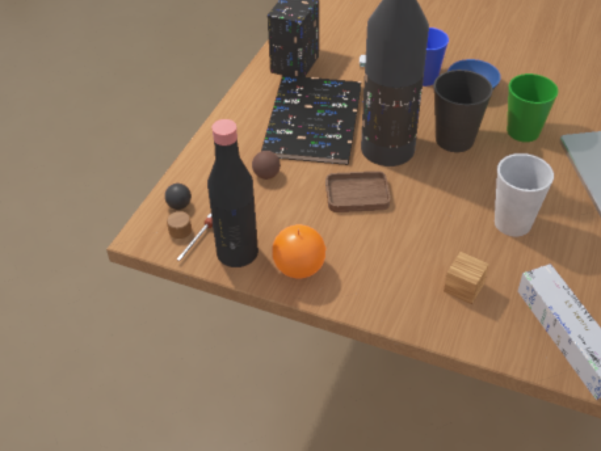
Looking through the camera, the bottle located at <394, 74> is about 45.7 inches away.
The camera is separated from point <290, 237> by 43.1 inches.
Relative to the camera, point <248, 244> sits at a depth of 44.3 inches.
